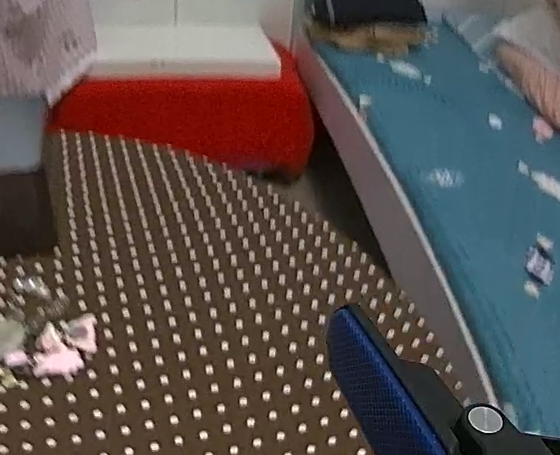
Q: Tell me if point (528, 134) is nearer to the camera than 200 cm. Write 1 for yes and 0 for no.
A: 1
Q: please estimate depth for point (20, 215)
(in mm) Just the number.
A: 267
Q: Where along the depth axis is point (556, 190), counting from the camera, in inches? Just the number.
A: 39.1
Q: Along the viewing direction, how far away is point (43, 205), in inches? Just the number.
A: 10.7
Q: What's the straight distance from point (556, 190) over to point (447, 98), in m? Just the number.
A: 0.378
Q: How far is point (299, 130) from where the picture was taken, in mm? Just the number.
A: 1433
